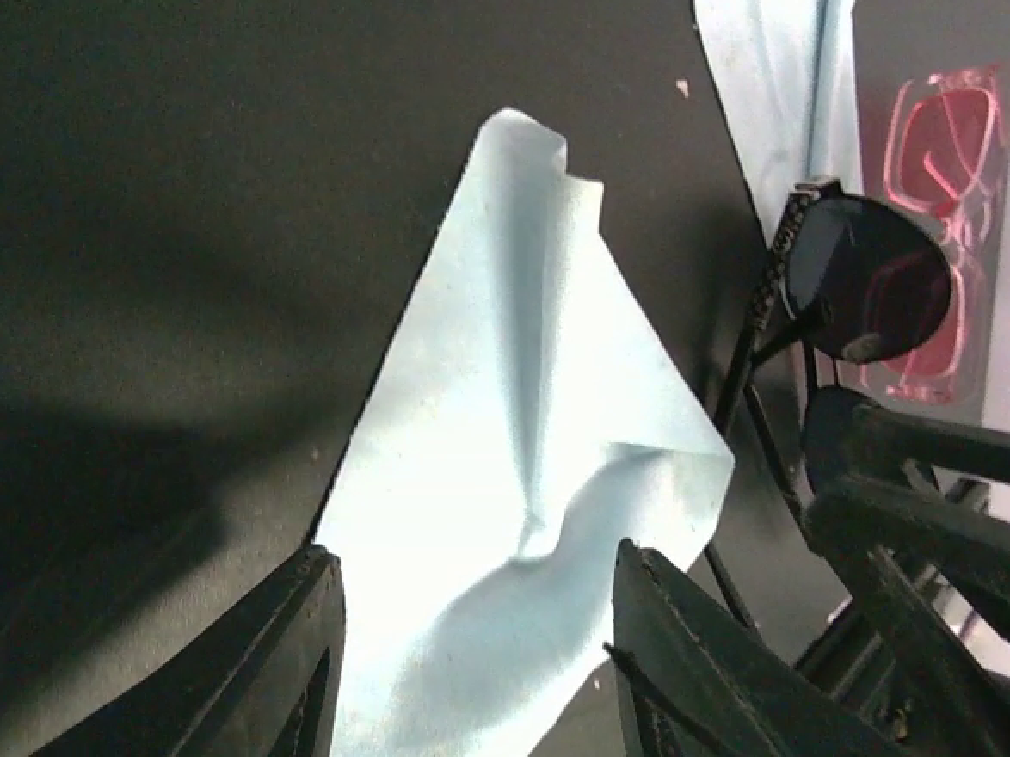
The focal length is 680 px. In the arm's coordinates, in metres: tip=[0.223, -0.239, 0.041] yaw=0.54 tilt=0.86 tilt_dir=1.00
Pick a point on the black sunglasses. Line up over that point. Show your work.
Black sunglasses: at (862, 277)
Going straight down, the gripper lands at: (351, 527)
Gap right in the image ~ 0.173 m
Gap up in the image ~ 0.044 m
Image right, in the arm's axes = (cos(yaw), sin(yaw)) = (cos(0.54), sin(0.54)) = (0.858, 0.514)
Image up, in the arm's axes = (-sin(yaw), cos(yaw)) = (-0.514, 0.858)
Move = gap right * image right + gap up * image up = 0.173 * (0.858, 0.514) + 0.044 * (-0.514, 0.858) = (0.126, 0.127) m
Goal = tip + move = (0.223, -0.239) + (0.126, 0.127) = (0.349, -0.112) m
Length of the move = sqrt(0.126**2 + 0.127**2) = 0.179 m
Lined up before moving (within 0.02 m)? 0.179 >= 0.02, so no
